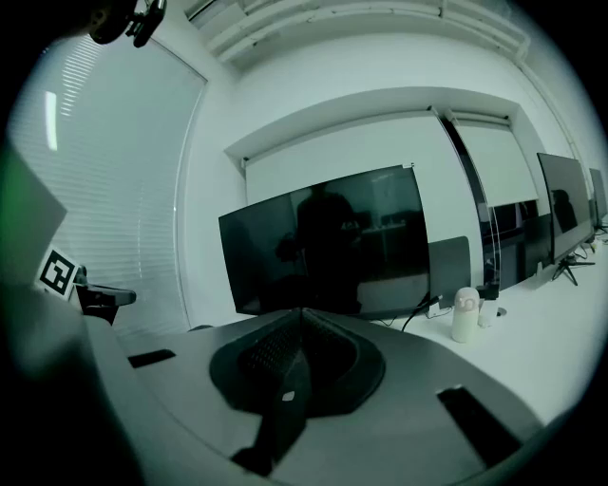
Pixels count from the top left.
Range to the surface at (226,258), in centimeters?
around 48.0 centimeters

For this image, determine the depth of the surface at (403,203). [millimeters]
around 285 millimeters

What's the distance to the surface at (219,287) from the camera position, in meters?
around 0.659 meters

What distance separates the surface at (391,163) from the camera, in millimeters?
around 595 millimeters

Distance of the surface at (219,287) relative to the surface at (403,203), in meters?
around 0.826 meters

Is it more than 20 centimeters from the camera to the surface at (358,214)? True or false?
true

